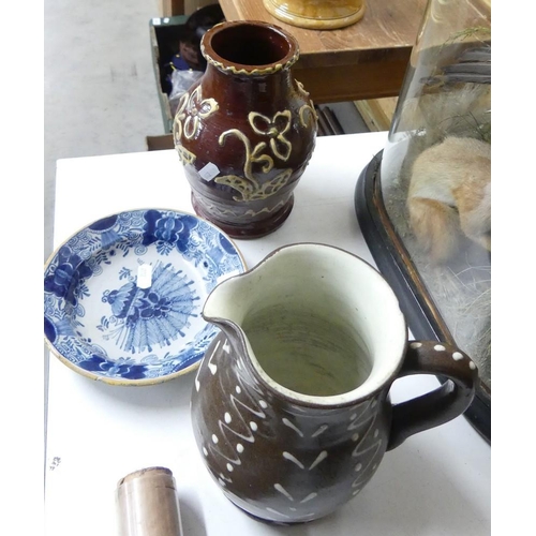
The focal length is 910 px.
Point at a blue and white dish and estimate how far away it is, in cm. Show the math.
Pixel: (136, 295)
Edges: (57, 355), (222, 233)
Apparent size = √((222 - 57)² + (355 - 233)²) = 205 px
Actual size ≈ 23.1 cm
Distance = focal length · actual size / apparent size = 910 · 23.1 / 205 = 102.5 cm
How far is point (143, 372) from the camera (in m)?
0.931
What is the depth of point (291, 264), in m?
0.803
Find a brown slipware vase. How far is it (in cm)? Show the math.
Pixel: (246, 129)
Edges: (241, 236), (250, 21)
Apparent size = √((250 - 241)² + (236 - 21)²) = 215 px
Actual size ≈ 23.0 cm
Distance = focal length · actual size / apparent size = 910 · 23.0 / 215 = 97.3 cm
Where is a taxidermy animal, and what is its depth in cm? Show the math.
Pixel: (451, 196)
Edges: (441, 263), (460, 137)
Apparent size = √((460 - 441)² + (263 - 137)²) = 127 px
Actual size ≈ 13.6 cm
Distance = focal length · actual size / apparent size = 910 · 13.6 / 127 = 97.4 cm
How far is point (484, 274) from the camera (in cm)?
94.4
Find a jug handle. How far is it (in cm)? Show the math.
Pixel: (436, 398)
Edges: (391, 449), (458, 348)
Apparent size = √((458 - 391)² + (449 - 348)²) = 121 px
Actual size ≈ 10.2 cm
Distance = focal length · actual size / apparent size = 910 · 10.2 / 121 = 76.7 cm
